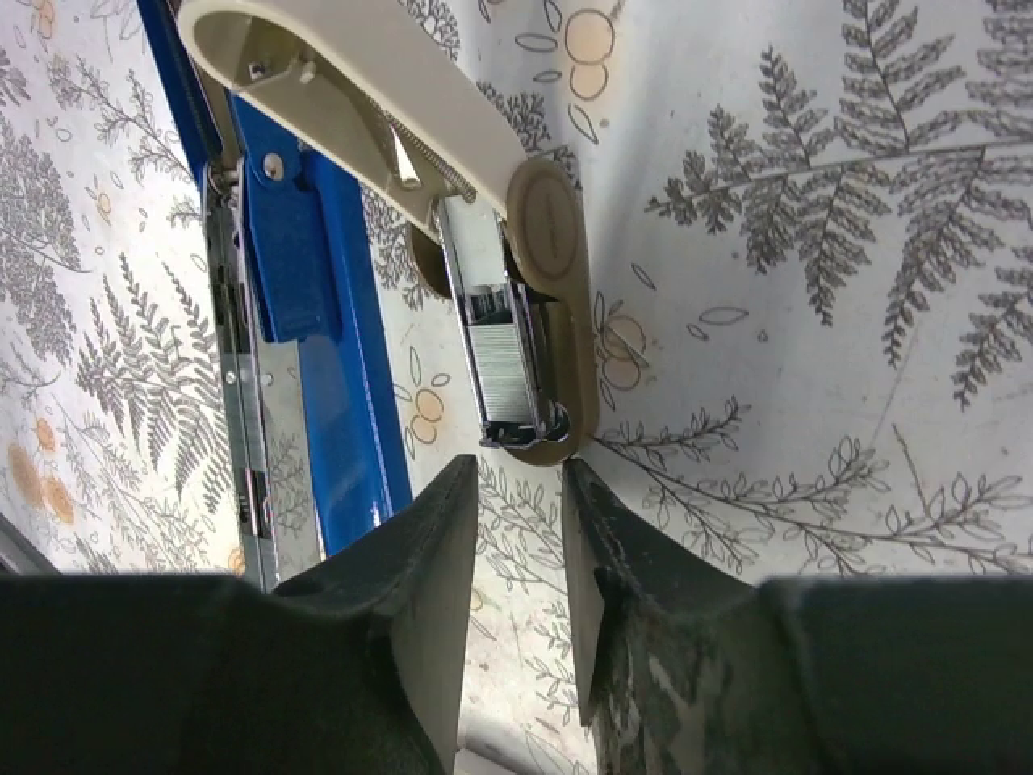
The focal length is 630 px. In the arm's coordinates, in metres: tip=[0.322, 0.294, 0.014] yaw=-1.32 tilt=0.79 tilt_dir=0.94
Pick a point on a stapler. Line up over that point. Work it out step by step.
Stapler: at (315, 275)
Spot straight below the gripper: (540, 460)
Offset right in the image ≈ -0.058 m
Offset up in the image ≈ 0.044 m
Image right, in the arm's axes = (cos(yaw), sin(yaw)) = (cos(-1.32), sin(-1.32)) = (0.248, -0.969)
Image up, in the arm's axes = (-sin(yaw), cos(yaw)) = (0.969, 0.248)
Move = offset right * image right + offset up * image up = -0.058 * (0.248, -0.969) + 0.044 * (0.969, 0.248) = (0.028, 0.067) m
Target = tip + move = (0.322, 0.294) + (0.028, 0.067) = (0.350, 0.361) m
Length of the move = sqrt(0.028^2 + 0.067^2) = 0.073 m
Already lined up (within 0.02 m)? 0.073 >= 0.02, so no
